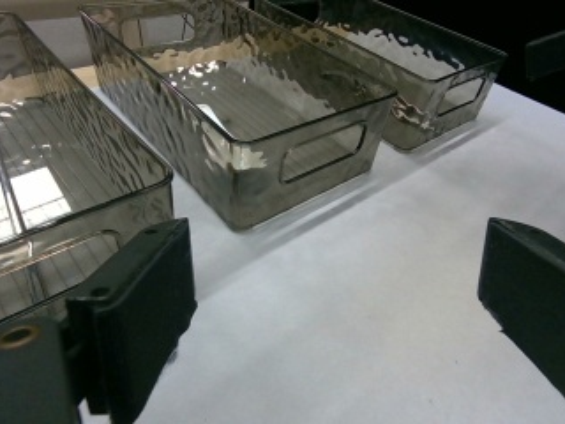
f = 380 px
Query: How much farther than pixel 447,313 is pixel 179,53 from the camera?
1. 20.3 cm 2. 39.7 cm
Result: 1. 20.3 cm
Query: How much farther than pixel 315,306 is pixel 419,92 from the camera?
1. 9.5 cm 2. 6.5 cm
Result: 1. 9.5 cm
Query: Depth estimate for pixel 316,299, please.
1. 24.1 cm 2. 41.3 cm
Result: 1. 24.1 cm
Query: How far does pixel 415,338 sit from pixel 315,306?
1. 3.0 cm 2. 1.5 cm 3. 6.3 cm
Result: 3. 6.3 cm
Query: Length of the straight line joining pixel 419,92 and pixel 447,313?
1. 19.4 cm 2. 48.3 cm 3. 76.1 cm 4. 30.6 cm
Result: 1. 19.4 cm
